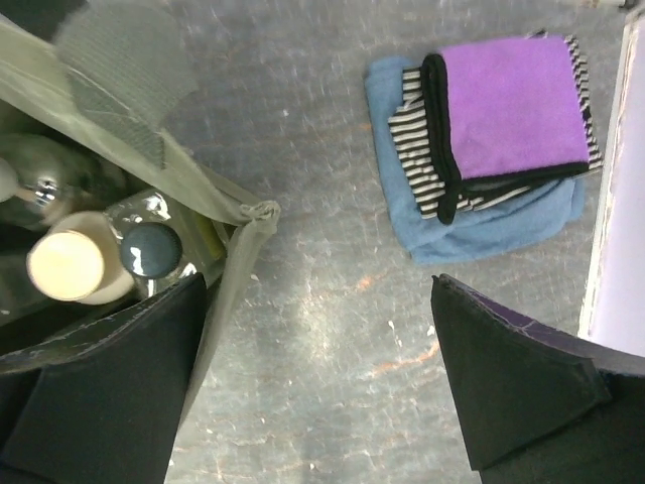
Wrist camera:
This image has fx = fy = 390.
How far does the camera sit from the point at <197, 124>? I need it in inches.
16.0

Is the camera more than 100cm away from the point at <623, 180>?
No

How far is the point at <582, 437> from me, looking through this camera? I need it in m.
0.066

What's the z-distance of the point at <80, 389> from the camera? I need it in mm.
72

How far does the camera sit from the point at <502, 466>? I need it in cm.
9.4

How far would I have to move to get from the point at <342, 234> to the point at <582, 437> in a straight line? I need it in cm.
36.7

